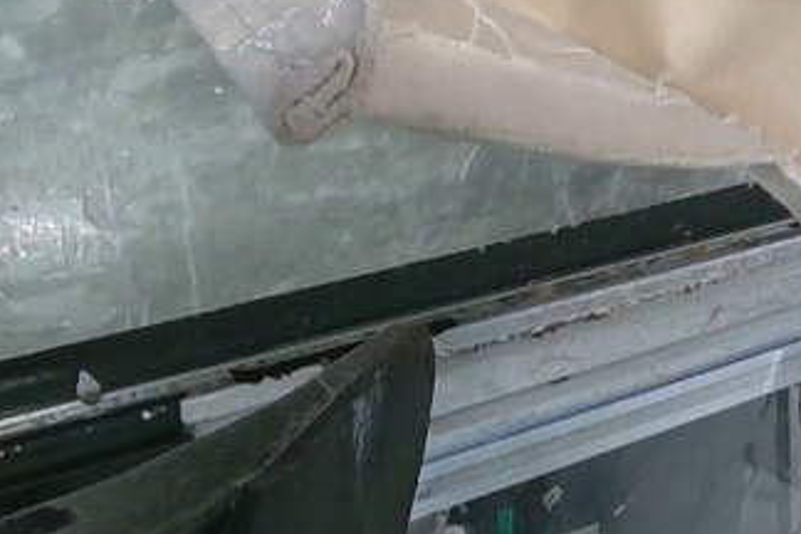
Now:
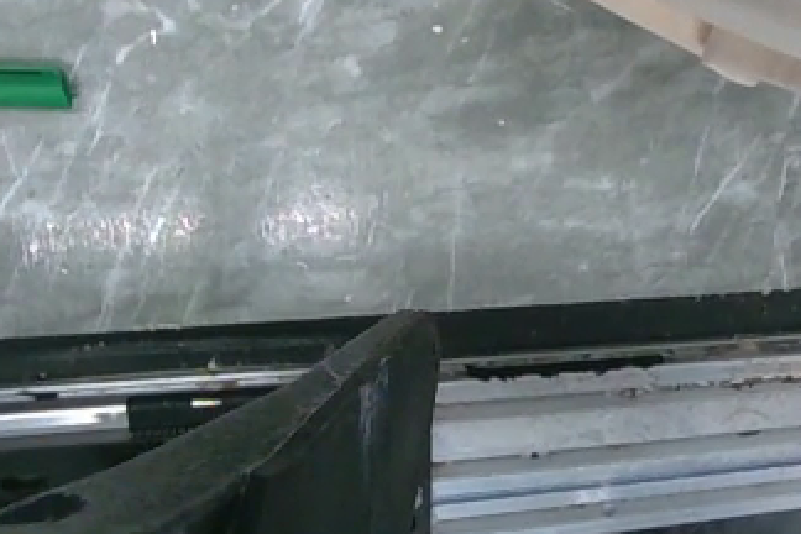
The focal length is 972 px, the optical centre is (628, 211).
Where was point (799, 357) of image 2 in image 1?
[598, 292]
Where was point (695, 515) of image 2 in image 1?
[520, 475]
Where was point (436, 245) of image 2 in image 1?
[166, 243]
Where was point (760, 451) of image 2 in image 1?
[574, 396]
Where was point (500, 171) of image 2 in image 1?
[227, 146]
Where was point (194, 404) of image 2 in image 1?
out of view
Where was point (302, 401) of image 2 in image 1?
on the gripper
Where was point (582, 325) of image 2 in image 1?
[358, 301]
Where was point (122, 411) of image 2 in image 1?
out of view
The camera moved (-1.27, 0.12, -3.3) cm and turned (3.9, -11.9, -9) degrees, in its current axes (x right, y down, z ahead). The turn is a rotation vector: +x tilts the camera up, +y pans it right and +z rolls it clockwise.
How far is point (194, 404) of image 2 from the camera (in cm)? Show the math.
In image 1: out of view, so can't triangulate
Estimated depth ≈ 38.7 cm
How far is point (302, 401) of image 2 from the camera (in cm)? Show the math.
In image 1: it moves with the camera, so can't triangulate
Estimated depth ≈ 10.4 cm
